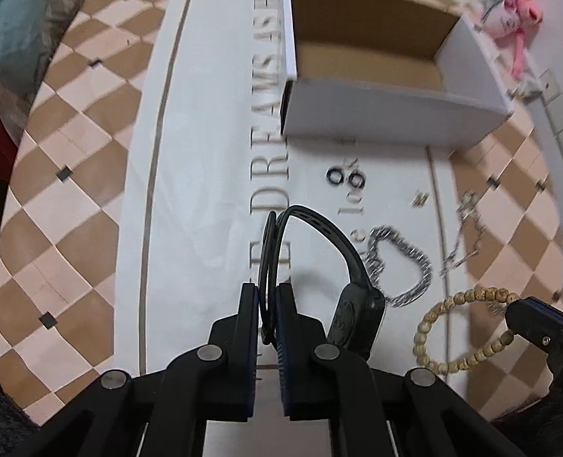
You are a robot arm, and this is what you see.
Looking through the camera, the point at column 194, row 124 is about 230 millimetres away.
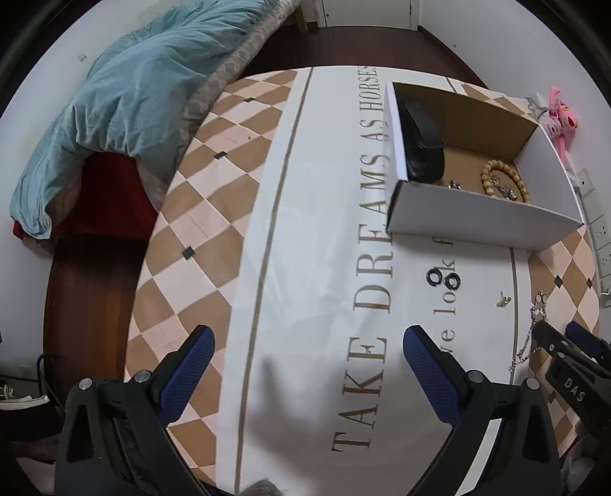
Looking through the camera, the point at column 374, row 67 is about 273 millimetres away.
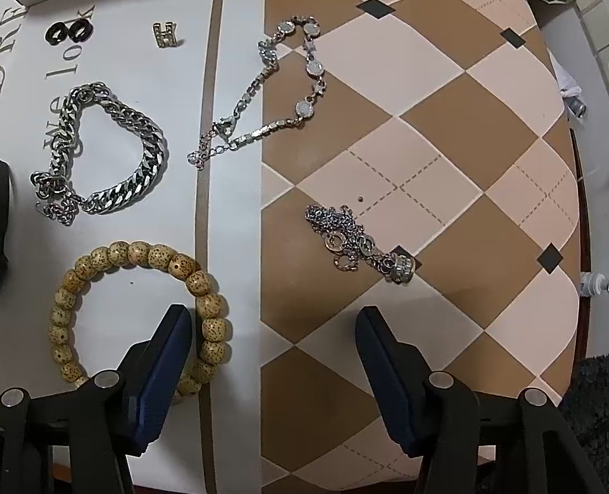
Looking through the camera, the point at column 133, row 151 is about 122 millimetres away.
